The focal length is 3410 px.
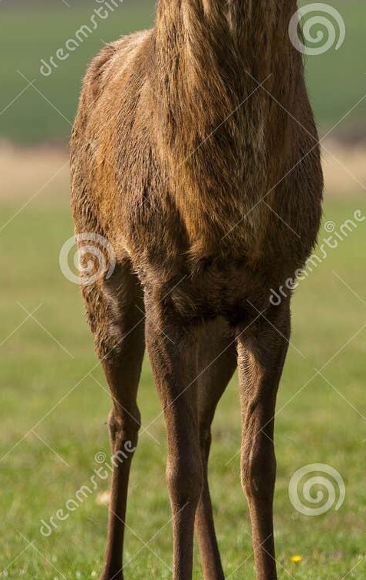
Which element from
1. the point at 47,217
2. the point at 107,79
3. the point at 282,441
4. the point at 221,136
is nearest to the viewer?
the point at 221,136

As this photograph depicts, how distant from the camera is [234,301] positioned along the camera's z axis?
44.2 feet

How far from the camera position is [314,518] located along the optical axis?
20091mm

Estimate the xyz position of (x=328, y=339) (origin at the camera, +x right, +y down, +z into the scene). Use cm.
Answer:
(150, 51, 3516)

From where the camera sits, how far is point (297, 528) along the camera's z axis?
64.1 feet

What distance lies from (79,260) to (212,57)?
11.0 ft

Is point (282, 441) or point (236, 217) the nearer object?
point (236, 217)

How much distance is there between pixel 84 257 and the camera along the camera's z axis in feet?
52.5

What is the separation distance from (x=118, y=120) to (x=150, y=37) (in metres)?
0.44

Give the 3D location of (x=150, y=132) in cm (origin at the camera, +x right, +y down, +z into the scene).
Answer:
(-13, -64, 1385)

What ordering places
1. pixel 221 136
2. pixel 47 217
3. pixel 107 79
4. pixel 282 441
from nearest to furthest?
pixel 221 136
pixel 107 79
pixel 282 441
pixel 47 217

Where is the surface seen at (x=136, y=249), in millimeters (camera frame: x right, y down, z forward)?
(-189, -163, 13770)

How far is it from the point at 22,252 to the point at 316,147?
37.2 meters

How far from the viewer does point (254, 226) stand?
13077mm

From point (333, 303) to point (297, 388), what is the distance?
1097cm

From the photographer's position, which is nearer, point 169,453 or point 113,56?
point 169,453

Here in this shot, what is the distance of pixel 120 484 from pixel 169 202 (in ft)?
8.19

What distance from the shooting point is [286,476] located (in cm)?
2251

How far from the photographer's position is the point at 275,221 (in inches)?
524

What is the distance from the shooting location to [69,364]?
3409cm

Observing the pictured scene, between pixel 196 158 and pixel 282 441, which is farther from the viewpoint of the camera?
pixel 282 441

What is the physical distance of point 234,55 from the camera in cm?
1287

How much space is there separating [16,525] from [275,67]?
6.67 meters
